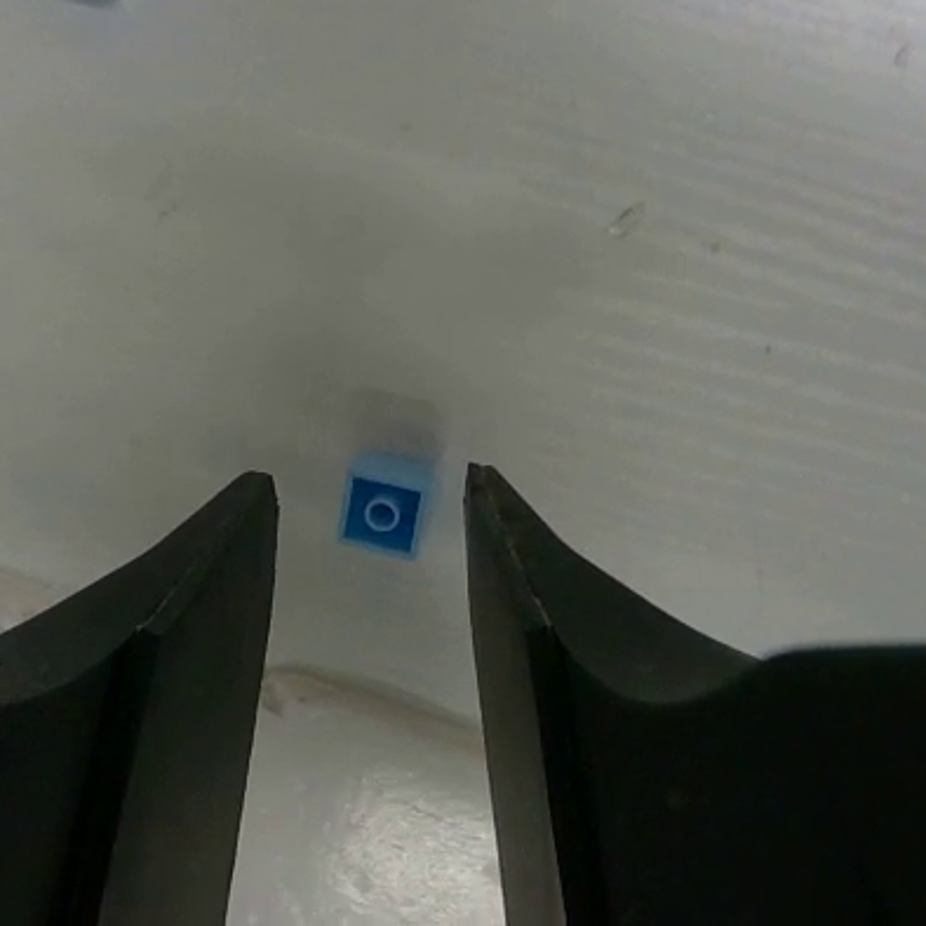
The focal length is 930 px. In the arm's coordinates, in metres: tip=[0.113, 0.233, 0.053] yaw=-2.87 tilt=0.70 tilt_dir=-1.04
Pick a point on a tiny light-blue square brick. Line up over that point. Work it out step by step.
Tiny light-blue square brick: pixel (388, 485)
Going straight down, the gripper lands at: (408, 436)
Offset right in the image ≈ -0.003 m
Offset up in the image ≈ -0.007 m
Image right, in the arm's axes = (cos(yaw), sin(yaw)) = (cos(-2.87), sin(-2.87)) = (-0.963, -0.268)
Image up, in the arm's axes = (-sin(yaw), cos(yaw)) = (0.268, -0.963)
Move = offset right × image right + offset up × image up = -0.003 × (-0.963, -0.268) + (-0.007) × (0.268, -0.963) = (0.001, 0.008) m
Target = tip + move = (0.113, 0.233) + (0.001, 0.008) = (0.114, 0.241) m
Length of the move = √(0.001² + 0.008²) = 0.008 m
Lined up already (within 0.02 m)? 0.008 < 0.02, so yes
